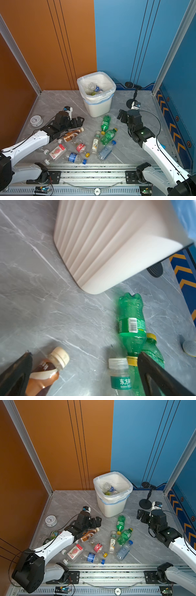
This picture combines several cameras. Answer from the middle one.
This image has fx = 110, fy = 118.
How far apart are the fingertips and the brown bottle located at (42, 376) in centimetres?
10.5 cm
